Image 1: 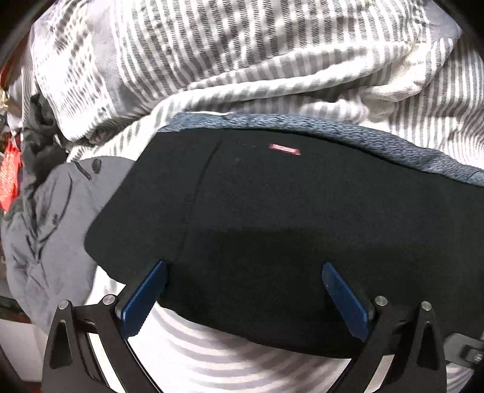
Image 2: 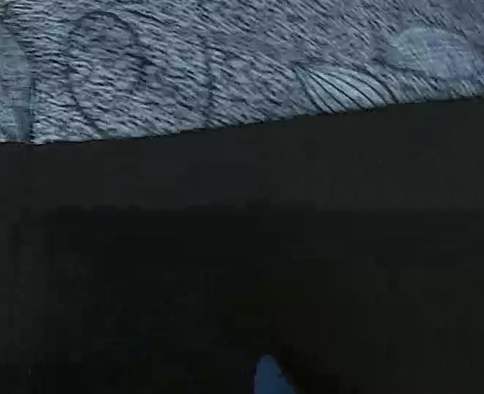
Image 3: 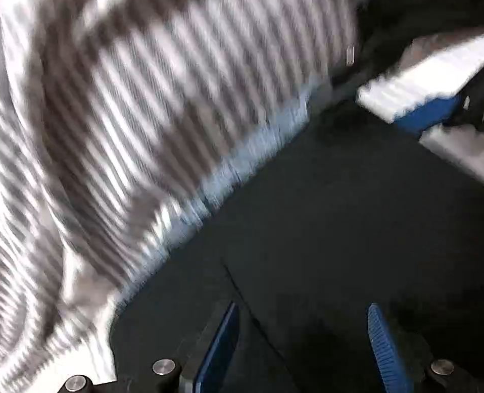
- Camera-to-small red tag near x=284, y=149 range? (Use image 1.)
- 14.7 centimeters
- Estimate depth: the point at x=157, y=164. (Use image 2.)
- 14.9 centimeters
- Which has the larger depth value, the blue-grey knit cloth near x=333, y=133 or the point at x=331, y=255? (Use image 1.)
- The blue-grey knit cloth near x=333, y=133
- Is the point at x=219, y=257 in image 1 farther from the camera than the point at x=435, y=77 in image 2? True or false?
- False
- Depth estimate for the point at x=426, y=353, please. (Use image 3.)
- 6.8 centimeters
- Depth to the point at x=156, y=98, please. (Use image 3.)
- 22.9 centimeters
